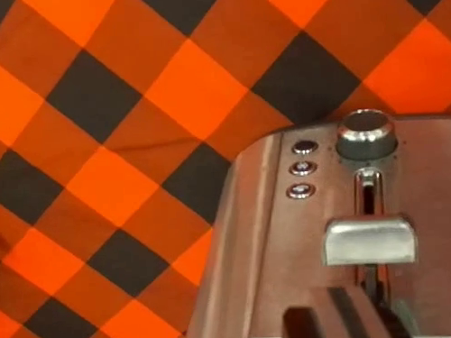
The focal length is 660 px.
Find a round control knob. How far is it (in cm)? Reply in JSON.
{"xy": [365, 143], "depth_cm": 30.4}
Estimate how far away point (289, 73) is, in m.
0.35
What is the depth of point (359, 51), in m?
0.34
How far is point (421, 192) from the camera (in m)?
0.28
